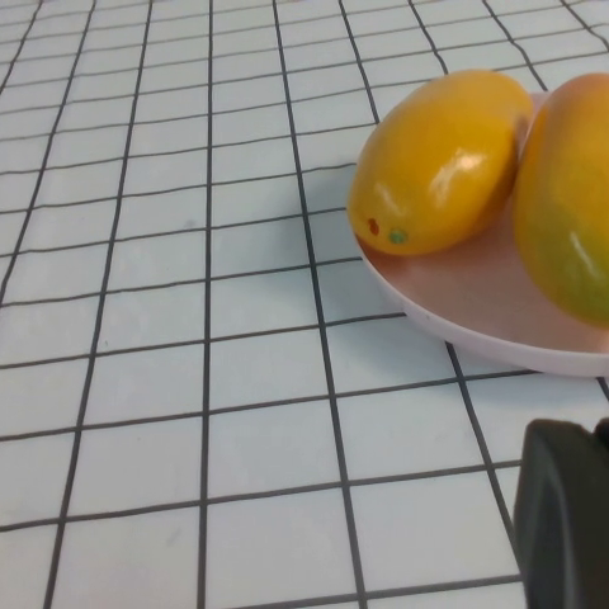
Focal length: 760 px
With the gripper opened to 10 cm, will the fruit at (443, 159) fit between the fingers?
Yes.
Estimate the camera's range to the fruit at (443, 159). Give it in cm.
29.9 cm.
